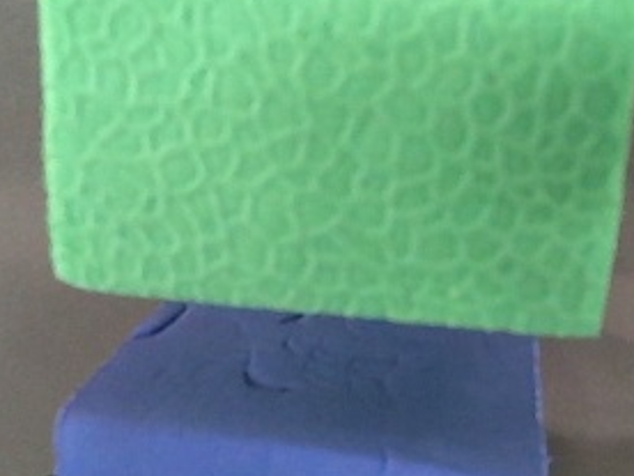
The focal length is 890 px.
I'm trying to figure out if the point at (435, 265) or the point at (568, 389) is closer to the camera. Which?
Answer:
the point at (435, 265)
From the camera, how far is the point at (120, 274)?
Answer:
97 millimetres
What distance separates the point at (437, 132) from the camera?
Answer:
84 millimetres
